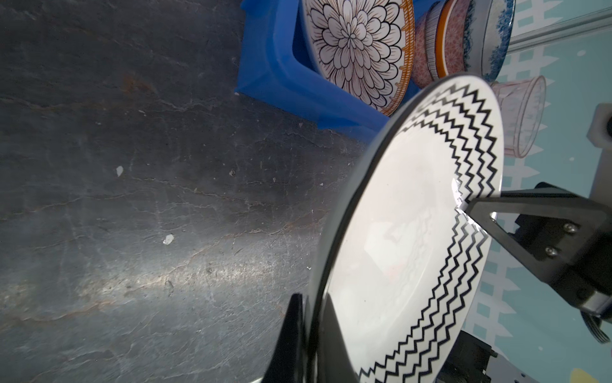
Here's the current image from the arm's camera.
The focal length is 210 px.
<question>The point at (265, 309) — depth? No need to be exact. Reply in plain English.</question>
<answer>Seen from the camera, the point at (265, 309) lies at a depth of 24 cm.</answer>
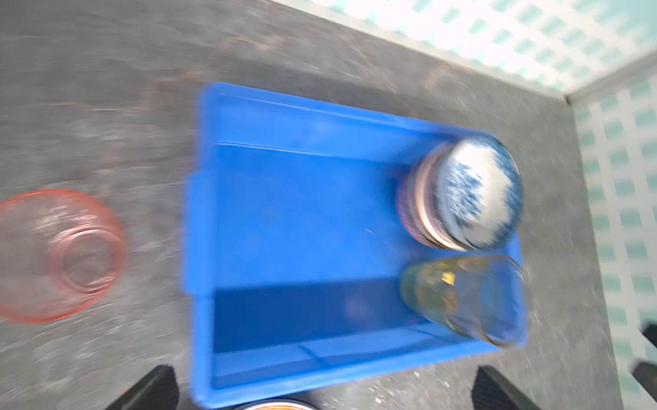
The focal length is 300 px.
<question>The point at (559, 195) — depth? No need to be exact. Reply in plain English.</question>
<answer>Seen from the camera, the point at (559, 195) lies at a depth of 60 cm.</answer>
